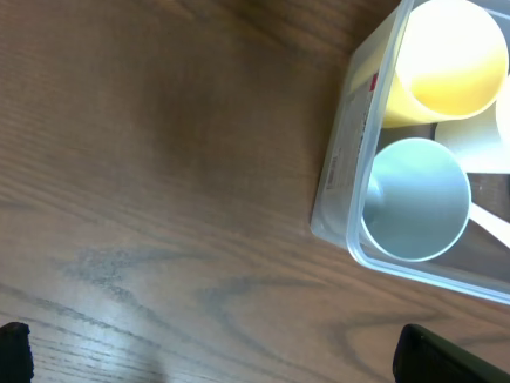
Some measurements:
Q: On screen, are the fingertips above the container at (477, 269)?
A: No
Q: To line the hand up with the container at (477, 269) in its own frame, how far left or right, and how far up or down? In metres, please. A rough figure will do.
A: 0.24m right, then 0.12m down
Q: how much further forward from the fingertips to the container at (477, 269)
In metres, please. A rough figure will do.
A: Roughly 0.21m
